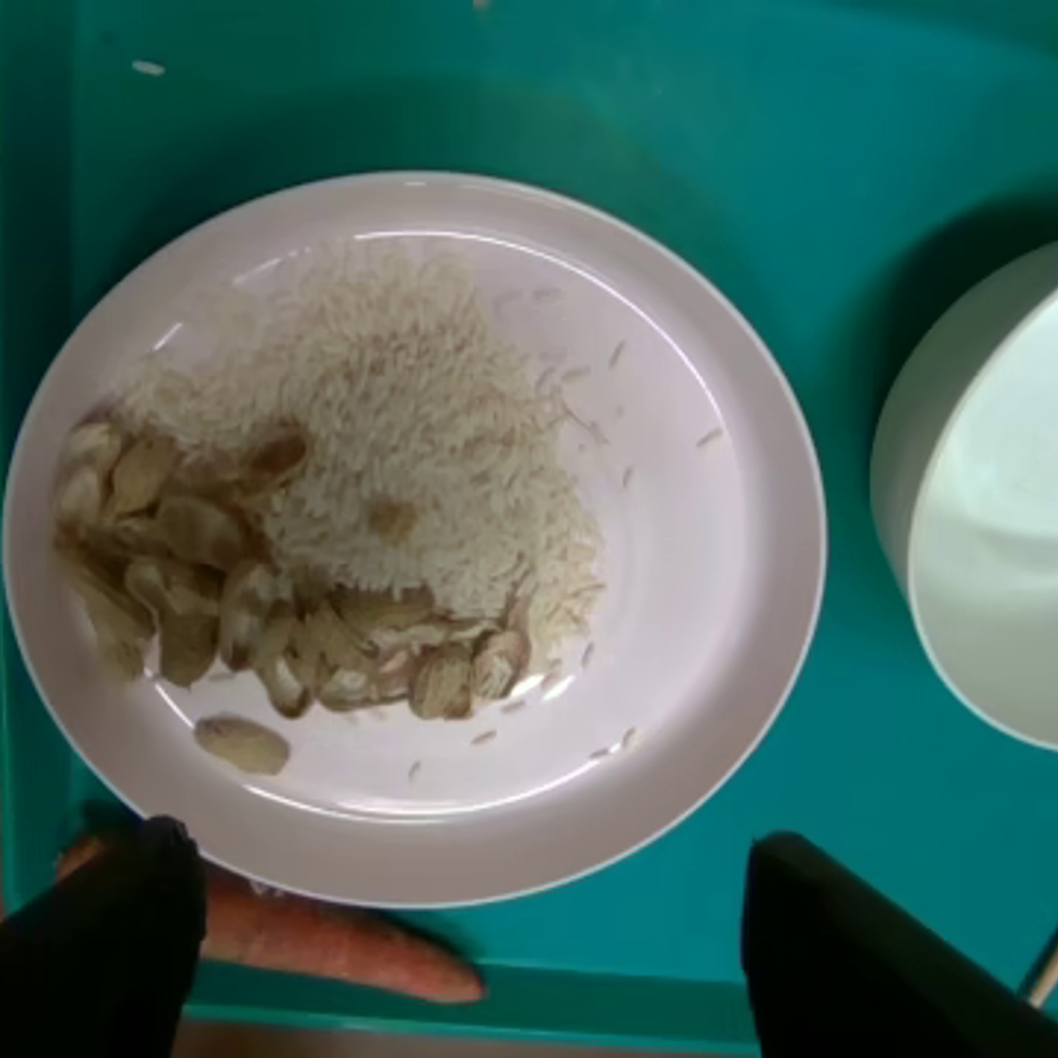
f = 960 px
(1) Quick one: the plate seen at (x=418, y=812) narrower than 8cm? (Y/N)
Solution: N.
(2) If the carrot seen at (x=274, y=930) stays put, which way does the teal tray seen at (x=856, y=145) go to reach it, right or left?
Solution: Left.
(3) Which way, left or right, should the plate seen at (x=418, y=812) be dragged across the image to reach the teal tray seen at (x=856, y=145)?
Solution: Right.
